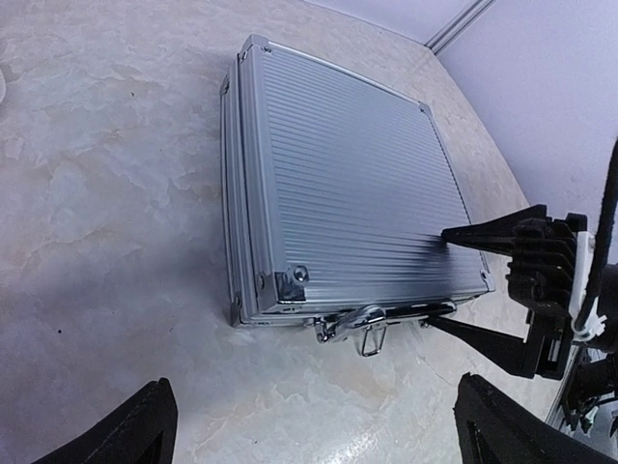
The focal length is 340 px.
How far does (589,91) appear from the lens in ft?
1.56

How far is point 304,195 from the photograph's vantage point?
18.8 cm

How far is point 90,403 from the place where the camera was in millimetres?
135

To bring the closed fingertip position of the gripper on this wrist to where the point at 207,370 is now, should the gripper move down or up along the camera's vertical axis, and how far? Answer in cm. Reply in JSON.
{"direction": "down", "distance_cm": 2.7}

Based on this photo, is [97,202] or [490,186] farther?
[490,186]

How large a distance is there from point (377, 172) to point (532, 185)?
1.920 ft

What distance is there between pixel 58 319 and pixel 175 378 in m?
0.07

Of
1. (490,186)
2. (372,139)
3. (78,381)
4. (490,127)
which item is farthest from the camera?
(490,127)

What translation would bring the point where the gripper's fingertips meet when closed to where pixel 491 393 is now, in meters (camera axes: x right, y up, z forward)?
(0.047, 0.008, -0.019)

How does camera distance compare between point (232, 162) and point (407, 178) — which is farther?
point (407, 178)

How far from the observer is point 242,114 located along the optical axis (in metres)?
0.21

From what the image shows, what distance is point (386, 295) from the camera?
188 millimetres

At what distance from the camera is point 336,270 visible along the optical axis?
17.7 centimetres

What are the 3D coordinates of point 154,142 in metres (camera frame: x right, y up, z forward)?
(-0.111, 0.064, 0.220)

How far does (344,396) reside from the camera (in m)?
0.21

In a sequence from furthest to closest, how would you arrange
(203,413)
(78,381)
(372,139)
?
(372,139), (203,413), (78,381)

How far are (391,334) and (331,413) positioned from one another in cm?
8.4

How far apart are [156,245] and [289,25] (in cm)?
34.7

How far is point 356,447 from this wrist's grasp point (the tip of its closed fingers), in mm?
146

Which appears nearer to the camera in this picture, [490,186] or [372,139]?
[372,139]

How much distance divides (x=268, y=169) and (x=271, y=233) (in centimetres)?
3.8

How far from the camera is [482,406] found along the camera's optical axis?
0.07 meters

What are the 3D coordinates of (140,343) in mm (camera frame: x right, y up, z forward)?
(-92, -60, 164)

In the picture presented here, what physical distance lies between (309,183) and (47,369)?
0.18 metres

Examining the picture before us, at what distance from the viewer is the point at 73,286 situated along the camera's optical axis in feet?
0.51

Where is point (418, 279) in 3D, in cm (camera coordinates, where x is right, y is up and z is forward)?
(6.9, -3.0, 20.9)

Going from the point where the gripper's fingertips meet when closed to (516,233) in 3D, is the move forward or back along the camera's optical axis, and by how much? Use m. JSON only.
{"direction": "forward", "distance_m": 0.023}
